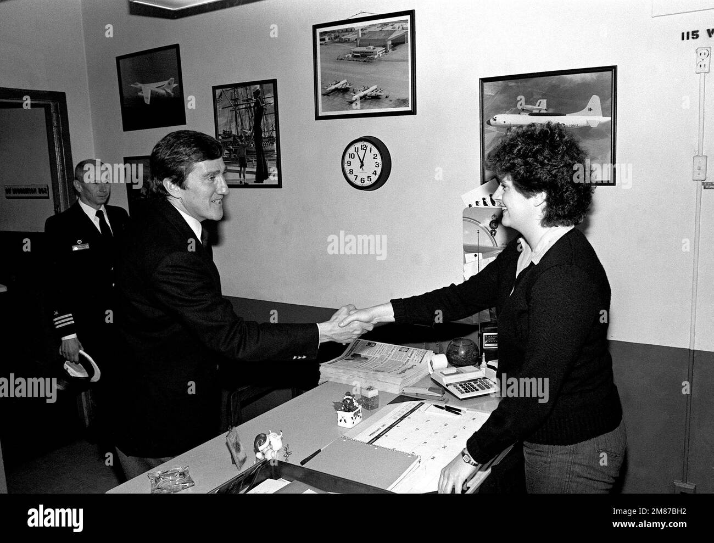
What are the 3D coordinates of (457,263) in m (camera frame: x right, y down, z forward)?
(0.54, -0.04, 3.19)

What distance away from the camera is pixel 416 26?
3.10 meters

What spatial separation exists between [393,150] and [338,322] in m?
1.22

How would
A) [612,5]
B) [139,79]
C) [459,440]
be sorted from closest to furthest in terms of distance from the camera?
[459,440] → [612,5] → [139,79]

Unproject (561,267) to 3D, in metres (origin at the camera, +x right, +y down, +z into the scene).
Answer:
(0.58, -0.01, 1.70)

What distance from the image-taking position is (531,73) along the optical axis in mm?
2836

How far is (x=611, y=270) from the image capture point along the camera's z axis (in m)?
2.83

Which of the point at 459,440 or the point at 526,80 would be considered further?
the point at 526,80

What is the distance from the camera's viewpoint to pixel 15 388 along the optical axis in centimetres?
515

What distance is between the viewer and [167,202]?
7.14 feet

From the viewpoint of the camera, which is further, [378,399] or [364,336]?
[364,336]

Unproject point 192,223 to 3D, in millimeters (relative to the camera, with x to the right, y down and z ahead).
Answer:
(-622, -183, 2248)

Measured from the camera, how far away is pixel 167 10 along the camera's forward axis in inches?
159

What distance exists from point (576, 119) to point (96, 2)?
11.8ft

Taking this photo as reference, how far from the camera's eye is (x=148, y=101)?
4254 mm

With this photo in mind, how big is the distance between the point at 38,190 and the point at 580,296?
14.6 ft

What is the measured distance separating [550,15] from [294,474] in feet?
7.59

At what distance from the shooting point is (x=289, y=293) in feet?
12.5

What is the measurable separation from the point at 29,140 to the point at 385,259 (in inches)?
125

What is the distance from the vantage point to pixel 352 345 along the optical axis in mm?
2977

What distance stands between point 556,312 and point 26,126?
4531mm

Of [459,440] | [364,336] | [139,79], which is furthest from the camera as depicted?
[139,79]

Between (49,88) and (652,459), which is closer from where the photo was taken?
(652,459)
